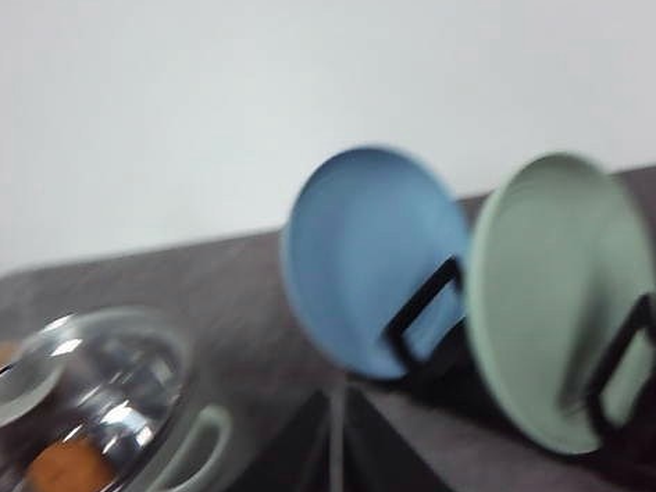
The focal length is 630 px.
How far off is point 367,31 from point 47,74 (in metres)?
0.439

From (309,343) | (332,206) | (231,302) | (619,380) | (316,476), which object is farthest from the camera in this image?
(231,302)

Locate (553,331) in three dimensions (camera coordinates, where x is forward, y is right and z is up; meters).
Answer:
(0.442, 0.159, -0.060)

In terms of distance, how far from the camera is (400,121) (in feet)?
2.473

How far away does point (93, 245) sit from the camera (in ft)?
3.261

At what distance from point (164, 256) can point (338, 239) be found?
0.464 metres

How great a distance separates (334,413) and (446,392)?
0.410m

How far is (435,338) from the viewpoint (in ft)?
1.794

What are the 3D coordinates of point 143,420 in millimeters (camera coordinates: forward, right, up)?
(545, -159, -151)

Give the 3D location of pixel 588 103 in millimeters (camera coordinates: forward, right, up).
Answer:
(686, 283, 155)

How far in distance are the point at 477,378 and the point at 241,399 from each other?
0.748ft

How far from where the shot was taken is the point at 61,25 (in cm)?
80.5

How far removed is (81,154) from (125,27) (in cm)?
21.1

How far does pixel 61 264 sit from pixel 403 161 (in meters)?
0.695

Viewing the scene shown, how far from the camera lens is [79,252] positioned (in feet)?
3.313

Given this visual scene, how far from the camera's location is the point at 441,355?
53.3 centimetres

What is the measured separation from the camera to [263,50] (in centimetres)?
75.3

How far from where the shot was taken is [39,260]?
104.3 centimetres

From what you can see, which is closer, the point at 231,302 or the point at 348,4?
the point at 348,4

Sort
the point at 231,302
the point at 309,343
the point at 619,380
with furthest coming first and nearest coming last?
the point at 231,302 → the point at 309,343 → the point at 619,380

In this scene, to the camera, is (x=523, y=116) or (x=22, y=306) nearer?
(x=523, y=116)

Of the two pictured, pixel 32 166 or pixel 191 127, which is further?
pixel 32 166

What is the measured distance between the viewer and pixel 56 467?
46.3 cm
